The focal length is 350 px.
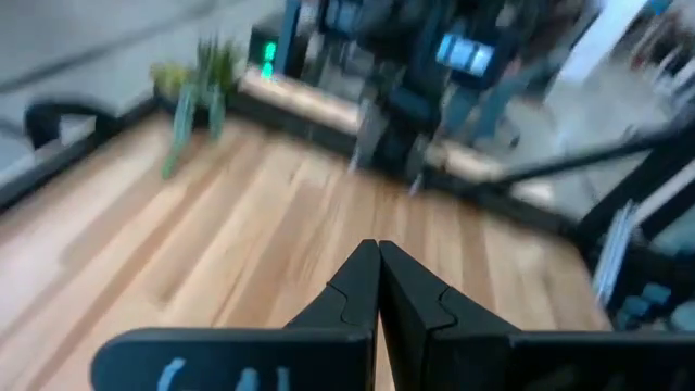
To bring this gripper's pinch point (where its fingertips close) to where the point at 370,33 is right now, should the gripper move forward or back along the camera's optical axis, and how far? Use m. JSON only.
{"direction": "forward", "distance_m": 0.212}

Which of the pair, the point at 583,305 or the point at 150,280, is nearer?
the point at 150,280

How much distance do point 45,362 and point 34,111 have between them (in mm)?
305

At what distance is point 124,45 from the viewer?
2324 mm

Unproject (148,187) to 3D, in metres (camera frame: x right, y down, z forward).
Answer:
(-0.243, -0.013, 0.421)

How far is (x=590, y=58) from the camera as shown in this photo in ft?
13.469

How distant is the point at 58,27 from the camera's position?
2.226 meters

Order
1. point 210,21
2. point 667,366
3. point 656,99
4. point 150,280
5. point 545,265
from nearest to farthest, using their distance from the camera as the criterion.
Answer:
1. point 667,366
2. point 150,280
3. point 545,265
4. point 210,21
5. point 656,99

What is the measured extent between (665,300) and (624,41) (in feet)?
16.129

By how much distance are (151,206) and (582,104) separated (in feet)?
15.676

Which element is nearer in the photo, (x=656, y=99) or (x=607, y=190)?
(x=607, y=190)

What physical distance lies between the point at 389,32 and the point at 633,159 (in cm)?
44.7

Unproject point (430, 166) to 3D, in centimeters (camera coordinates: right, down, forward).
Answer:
(14.2, -5.6, 62.1)

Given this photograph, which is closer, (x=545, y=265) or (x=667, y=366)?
(x=667, y=366)

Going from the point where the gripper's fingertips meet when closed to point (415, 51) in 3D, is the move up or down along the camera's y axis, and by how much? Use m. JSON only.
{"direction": "up", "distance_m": 0.154}

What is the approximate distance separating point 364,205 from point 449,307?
1.509ft

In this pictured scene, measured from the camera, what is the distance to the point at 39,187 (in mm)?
373

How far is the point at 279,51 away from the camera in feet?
5.268

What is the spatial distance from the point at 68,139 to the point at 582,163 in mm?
737

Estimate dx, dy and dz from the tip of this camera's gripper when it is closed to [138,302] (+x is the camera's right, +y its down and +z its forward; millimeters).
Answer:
(-205, 77, 212)

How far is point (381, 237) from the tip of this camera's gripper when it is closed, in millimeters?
382

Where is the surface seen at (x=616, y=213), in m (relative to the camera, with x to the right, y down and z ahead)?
(0.427, 0.024, 0.557)

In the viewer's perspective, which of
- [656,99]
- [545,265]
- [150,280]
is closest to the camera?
[150,280]

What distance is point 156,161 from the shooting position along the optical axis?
1.498ft

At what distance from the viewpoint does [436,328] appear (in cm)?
5.9

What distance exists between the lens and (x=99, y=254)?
0.342 meters

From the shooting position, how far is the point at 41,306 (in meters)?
0.295
